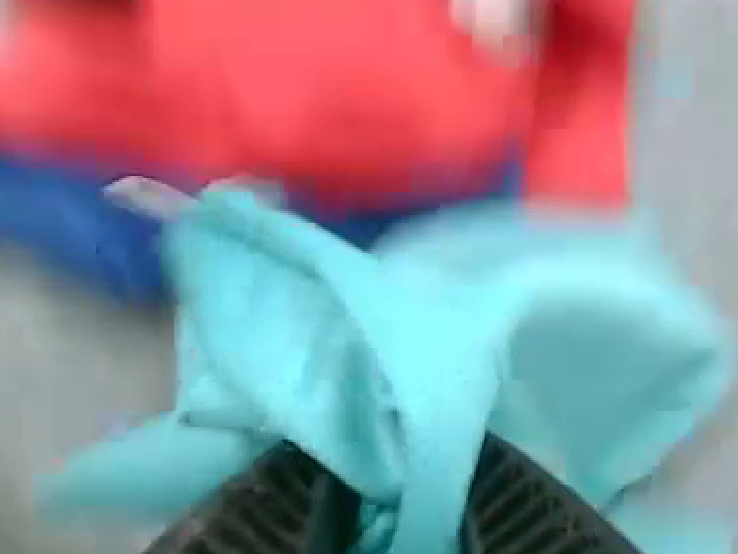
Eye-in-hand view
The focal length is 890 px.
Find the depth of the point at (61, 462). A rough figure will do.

34 cm

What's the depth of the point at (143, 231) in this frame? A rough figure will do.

34 cm

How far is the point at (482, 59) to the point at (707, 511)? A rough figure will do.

21 cm

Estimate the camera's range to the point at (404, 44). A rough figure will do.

34 cm

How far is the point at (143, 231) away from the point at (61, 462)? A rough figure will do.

9 cm

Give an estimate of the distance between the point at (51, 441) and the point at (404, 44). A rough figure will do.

20 cm

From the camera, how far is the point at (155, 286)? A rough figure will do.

35 cm

